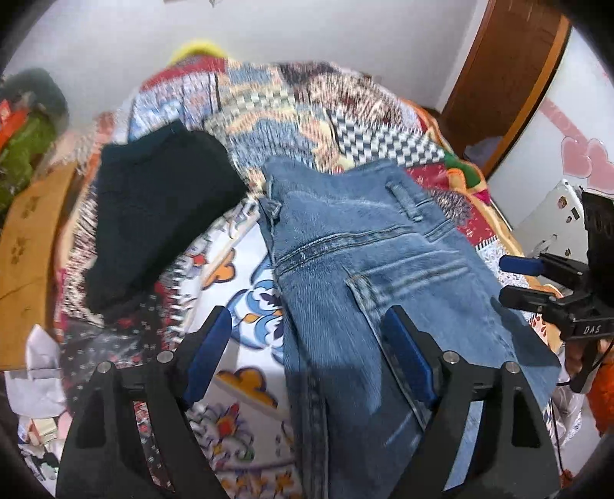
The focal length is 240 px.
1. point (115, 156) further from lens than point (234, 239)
Yes
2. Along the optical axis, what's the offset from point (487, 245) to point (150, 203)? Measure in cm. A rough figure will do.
-8
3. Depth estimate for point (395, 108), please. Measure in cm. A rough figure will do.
42
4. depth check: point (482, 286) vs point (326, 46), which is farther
point (326, 46)
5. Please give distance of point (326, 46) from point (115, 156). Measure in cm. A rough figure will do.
143
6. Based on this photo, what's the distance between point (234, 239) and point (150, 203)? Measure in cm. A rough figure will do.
15
